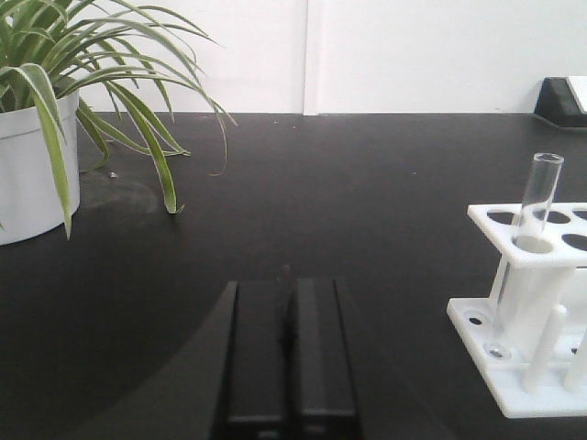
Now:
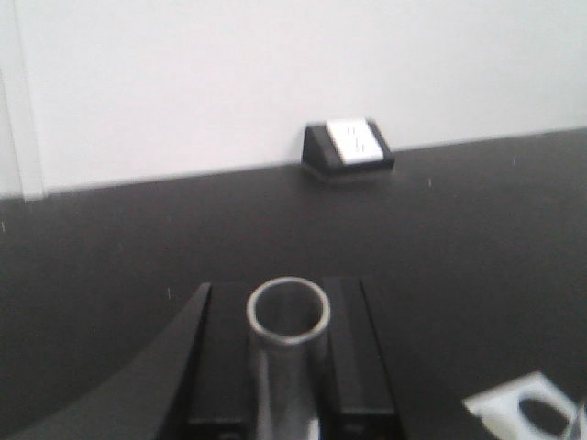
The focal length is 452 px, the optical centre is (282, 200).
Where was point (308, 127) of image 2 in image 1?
[547, 79]
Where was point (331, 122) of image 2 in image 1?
[572, 75]
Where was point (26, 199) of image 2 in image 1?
[305, 114]
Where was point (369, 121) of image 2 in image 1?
out of view
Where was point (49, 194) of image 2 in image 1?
[320, 113]
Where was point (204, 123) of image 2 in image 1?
[447, 66]
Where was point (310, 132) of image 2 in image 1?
[548, 83]
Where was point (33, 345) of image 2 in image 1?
[326, 183]
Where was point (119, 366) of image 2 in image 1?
[383, 202]
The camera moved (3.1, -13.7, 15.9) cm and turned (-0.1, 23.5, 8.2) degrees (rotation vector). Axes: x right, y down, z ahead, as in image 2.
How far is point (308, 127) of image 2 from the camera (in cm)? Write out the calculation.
In image 1: (547, 79)
Lens distortion: small
With the camera's turn undone = (547, 79) rotated by (0.1, -23.5, -8.2) degrees = (321, 74)
Shift in y = 74 − 127 = -53 px
Pixels from centre = 74 − 200 = -126 px
Depth = (focal length × move down − pixels from centre × move ahead) ÷ shift = (452 × (-13.7) − (-126) × 15.9) ÷ (-53) = (-6192.4 − (-2003.4)) ÷ (-53) = -4189 ÷ (-53) = 79.0 cm
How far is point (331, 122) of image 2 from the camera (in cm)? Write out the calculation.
In image 1: (572, 75)
Lens distortion: small
With the camera's turn undone = (572, 75) rotated by (0.1, -23.5, -8.2) degrees = (339, 70)
Shift in y = 70 − 122 = -52 px
Pixels from centre = 70 − 200 = -130 px
Depth = (focal length × move down − pixels from centre × move ahead) ÷ shift = (452 × (-13.7) − (-130) × 15.9) ÷ (-52) = (-6192.4 − (-2067)) ÷ (-52) = -4125.4 ÷ (-52) = 79.3 cm
